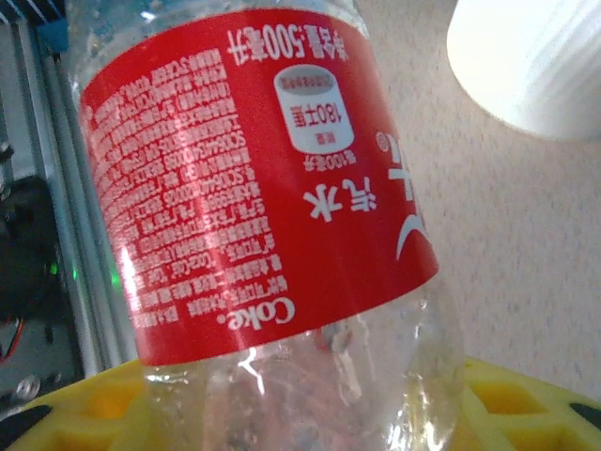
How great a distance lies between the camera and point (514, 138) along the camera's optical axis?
0.36 meters

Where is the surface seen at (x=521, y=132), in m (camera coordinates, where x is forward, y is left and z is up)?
(0.361, -0.218, 0.096)

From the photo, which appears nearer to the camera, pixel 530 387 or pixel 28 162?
pixel 530 387

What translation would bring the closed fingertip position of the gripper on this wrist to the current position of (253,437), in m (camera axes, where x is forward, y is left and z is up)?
(-0.035, 0.009, 0.001)

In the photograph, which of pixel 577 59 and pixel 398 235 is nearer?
pixel 398 235

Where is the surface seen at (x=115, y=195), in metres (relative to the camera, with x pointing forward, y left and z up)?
(0.066, 0.034, 0.006)

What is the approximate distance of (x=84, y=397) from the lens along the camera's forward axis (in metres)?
0.07

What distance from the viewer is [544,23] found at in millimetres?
270

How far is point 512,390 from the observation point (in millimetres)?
67

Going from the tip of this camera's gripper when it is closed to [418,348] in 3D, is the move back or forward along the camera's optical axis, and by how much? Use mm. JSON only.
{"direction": "back", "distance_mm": 28}

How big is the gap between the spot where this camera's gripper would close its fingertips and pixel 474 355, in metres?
0.25

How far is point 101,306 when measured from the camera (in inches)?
12.77

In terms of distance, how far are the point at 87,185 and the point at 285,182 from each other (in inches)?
14.71

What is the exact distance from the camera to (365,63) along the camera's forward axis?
0.07 meters

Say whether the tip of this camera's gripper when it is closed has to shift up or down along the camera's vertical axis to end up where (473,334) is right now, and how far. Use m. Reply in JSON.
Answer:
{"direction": "down", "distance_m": 0.051}

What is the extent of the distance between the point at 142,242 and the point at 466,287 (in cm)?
30.3

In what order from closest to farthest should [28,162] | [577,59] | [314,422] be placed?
[314,422], [577,59], [28,162]

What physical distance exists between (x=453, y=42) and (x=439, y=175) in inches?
6.10

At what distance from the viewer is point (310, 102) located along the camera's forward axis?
0.06 m

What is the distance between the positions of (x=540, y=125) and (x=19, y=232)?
1.590 feet

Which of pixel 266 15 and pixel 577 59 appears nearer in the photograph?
pixel 266 15

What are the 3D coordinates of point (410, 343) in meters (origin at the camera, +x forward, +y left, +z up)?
(0.064, -0.019, -0.020)

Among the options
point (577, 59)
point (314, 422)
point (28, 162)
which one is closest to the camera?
point (314, 422)

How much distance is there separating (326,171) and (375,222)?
12 mm

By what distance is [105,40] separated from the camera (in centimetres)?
6.5

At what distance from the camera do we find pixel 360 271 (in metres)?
0.06

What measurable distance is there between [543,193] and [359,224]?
35.3 centimetres
